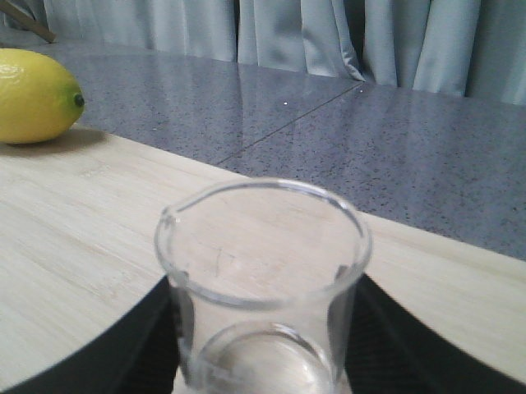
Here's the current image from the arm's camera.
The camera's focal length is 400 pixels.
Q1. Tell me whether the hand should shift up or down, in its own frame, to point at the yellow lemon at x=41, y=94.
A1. up

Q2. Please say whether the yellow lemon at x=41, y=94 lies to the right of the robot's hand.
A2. no

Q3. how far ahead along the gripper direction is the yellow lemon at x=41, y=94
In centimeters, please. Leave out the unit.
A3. 16

